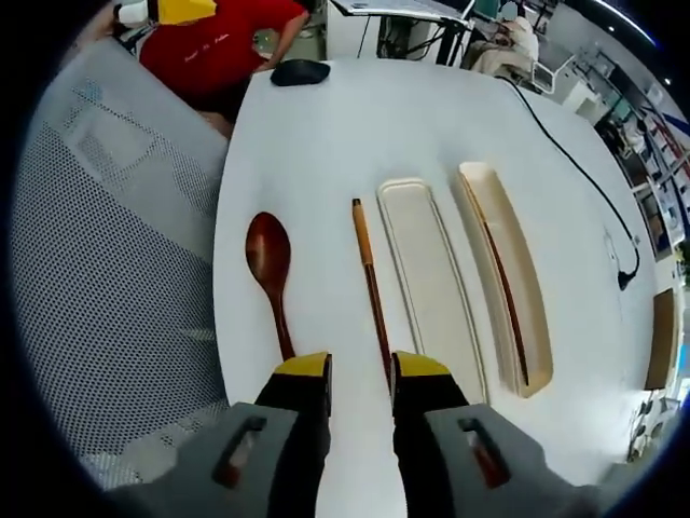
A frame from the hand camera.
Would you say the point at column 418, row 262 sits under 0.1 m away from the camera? no
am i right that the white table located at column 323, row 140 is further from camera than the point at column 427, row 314 yes
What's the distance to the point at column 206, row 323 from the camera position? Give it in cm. 18.0 cm
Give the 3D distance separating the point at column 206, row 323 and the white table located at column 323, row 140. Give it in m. 0.232 m
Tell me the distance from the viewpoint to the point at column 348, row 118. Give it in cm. 25.5 cm
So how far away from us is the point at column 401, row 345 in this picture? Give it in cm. 16.8 cm
